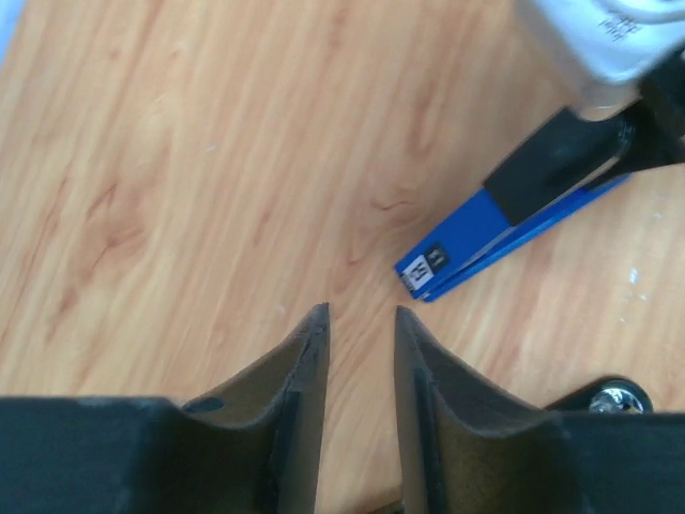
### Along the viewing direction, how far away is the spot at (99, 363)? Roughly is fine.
approximately 34 cm

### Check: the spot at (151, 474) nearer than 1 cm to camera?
nope

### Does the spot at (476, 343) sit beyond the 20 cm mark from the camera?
yep

